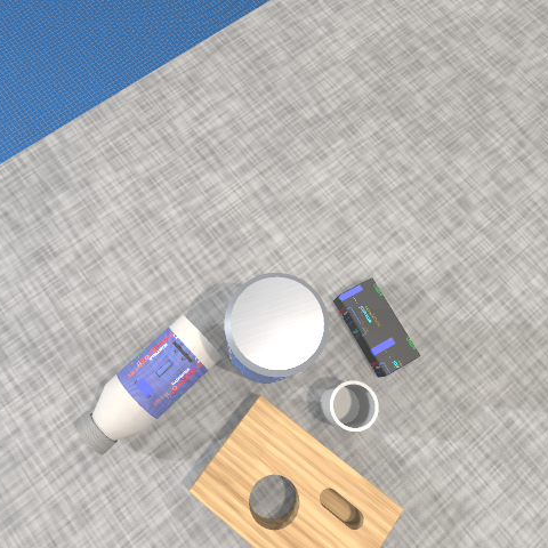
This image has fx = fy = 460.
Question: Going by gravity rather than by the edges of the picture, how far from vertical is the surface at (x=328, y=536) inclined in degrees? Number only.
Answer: 90

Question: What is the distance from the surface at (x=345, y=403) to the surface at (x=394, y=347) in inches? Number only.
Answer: 2.5

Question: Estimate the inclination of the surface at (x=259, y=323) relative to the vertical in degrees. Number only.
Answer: 90

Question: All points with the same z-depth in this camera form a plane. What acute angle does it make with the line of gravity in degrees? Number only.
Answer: 74

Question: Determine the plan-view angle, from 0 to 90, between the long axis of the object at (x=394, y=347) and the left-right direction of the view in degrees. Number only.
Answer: 61

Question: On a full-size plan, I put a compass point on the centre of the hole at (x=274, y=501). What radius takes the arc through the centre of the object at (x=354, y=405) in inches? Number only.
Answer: 3.6

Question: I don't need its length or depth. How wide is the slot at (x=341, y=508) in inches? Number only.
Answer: 0.6

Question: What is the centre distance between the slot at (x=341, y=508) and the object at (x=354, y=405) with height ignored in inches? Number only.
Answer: 2.9

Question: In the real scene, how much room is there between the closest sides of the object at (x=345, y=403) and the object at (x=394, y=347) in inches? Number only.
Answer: 0.9

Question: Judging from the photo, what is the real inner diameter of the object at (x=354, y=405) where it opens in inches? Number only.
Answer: 1.2

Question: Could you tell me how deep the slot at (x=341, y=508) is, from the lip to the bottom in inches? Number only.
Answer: 0.9

